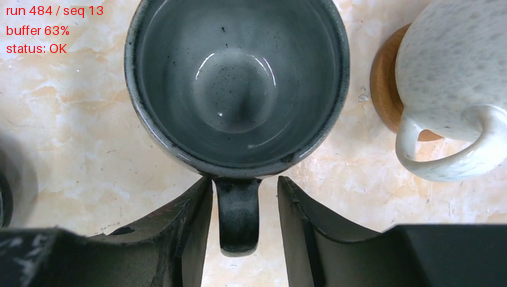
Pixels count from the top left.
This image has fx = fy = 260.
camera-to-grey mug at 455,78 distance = 127 millimeters
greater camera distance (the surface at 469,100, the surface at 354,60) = the surface at 354,60
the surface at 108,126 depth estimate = 175 millimeters
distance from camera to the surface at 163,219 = 84 millimeters
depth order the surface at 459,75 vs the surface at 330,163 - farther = the surface at 330,163
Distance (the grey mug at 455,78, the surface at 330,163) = 93 millimeters
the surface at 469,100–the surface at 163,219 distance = 149 millimeters
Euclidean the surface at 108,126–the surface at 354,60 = 182 millimeters
